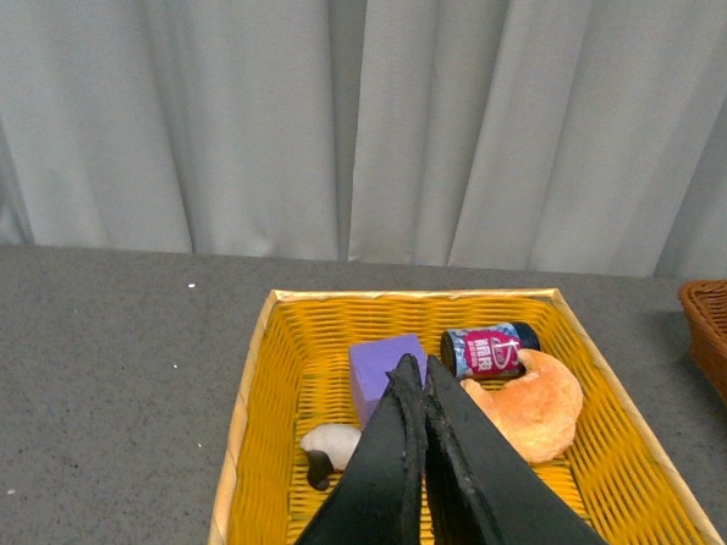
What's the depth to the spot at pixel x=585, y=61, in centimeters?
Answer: 47.7 cm from the camera.
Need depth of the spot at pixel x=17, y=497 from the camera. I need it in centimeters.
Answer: Its depth is about 34.4 cm.
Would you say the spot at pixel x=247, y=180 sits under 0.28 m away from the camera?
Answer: no
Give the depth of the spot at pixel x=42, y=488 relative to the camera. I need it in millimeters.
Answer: The camera is 351 mm from the spot at pixel x=42, y=488.
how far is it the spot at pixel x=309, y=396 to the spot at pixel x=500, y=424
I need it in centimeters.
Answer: Approximately 16.2 cm.
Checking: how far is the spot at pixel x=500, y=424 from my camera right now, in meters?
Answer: It's about 0.356 m away.
